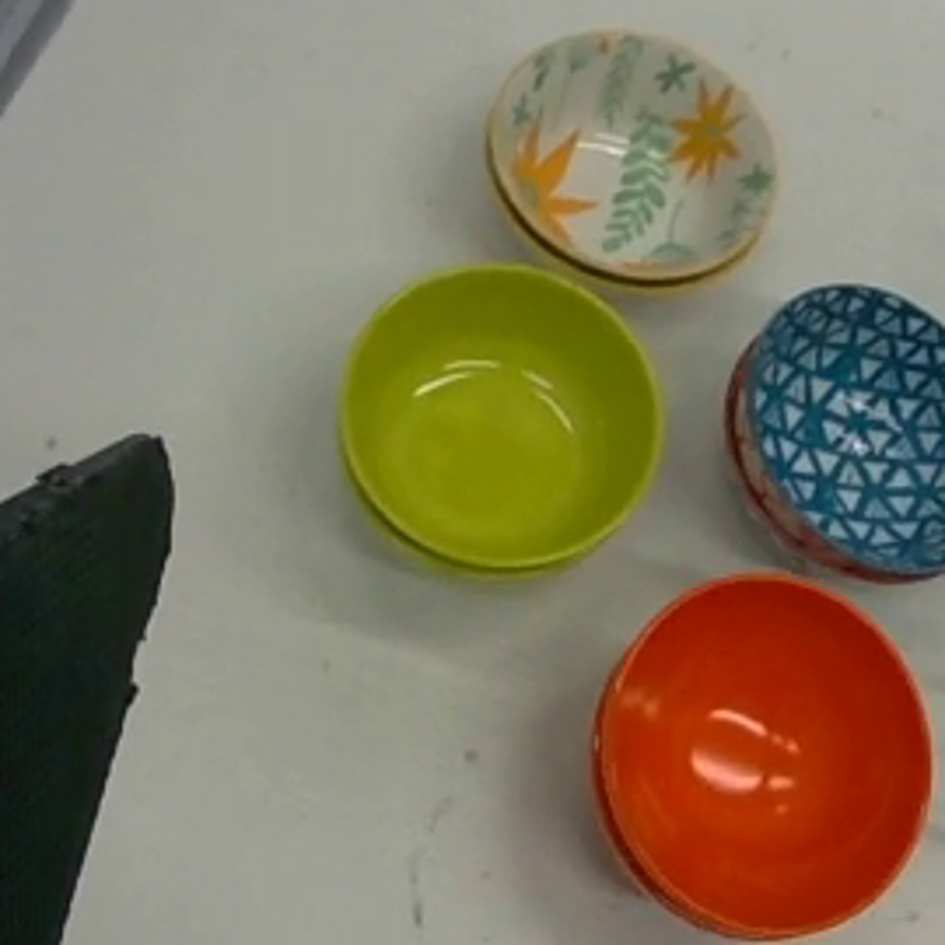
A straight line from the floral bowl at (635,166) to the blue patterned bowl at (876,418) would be 15.2 centimeters long.
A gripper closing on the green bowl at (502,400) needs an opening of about 11.3 centimeters.
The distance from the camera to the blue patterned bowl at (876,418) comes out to 57.1 centimeters.
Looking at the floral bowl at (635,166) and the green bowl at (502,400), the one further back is the floral bowl.
